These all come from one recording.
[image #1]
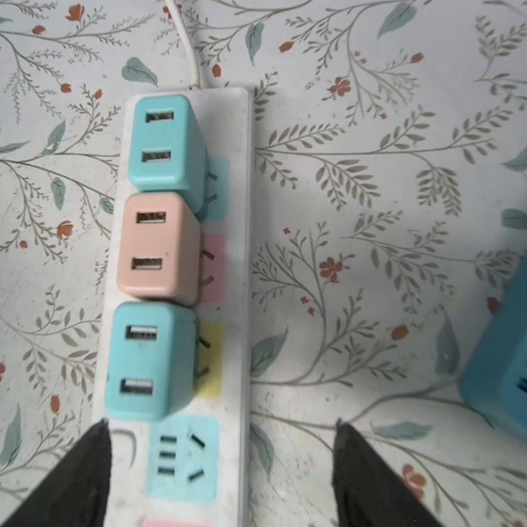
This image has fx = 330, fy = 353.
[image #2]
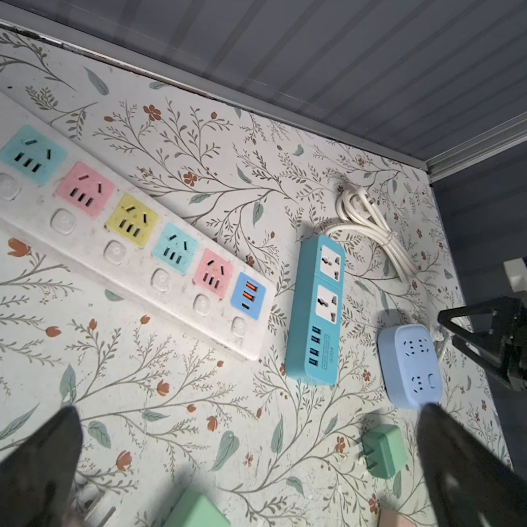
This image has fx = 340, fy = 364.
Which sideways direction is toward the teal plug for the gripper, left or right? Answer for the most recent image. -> right
